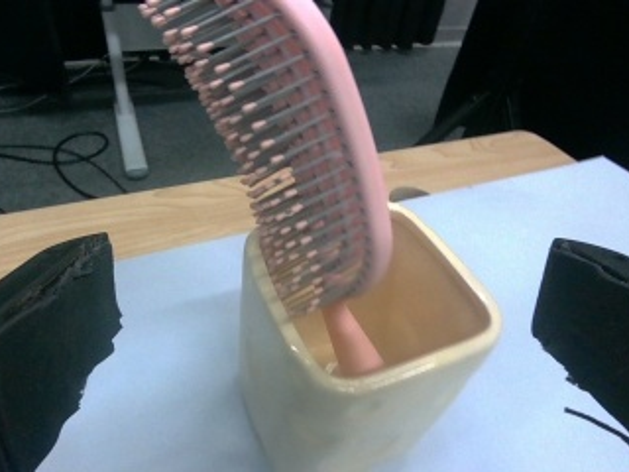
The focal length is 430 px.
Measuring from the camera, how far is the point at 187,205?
36.9 cm

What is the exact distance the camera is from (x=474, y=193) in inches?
16.27

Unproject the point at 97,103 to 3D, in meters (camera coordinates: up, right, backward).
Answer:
(0.517, -0.845, -1.599)

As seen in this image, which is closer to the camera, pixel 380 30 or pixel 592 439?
pixel 592 439

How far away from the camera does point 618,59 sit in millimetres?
944

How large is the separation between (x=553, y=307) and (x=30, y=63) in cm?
163.2

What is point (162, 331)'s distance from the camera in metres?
0.257

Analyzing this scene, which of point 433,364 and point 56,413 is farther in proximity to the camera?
point 433,364

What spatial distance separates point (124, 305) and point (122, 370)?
0.046m

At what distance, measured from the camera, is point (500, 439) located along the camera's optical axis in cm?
24.4

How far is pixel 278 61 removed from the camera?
0.096 m

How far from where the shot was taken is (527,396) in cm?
26.6

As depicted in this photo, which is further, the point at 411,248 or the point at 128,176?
the point at 128,176

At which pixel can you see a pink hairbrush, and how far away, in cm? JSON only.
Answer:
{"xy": [301, 148], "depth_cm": 10.5}

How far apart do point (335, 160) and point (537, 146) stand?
20.16 inches

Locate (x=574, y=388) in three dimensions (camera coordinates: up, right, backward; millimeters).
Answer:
(-95, 161, -275)

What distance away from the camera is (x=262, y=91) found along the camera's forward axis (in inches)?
3.99

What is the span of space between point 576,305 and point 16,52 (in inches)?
64.82

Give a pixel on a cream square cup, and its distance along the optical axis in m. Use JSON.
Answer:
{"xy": [360, 384], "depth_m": 0.133}
